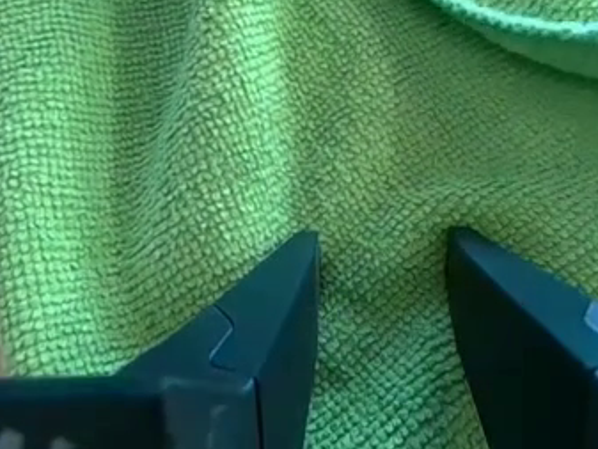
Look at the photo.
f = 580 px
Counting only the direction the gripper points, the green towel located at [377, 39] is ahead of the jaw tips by 0.025 m.
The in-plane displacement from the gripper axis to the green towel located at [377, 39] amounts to 0.001 m to the left and 0.037 m up.
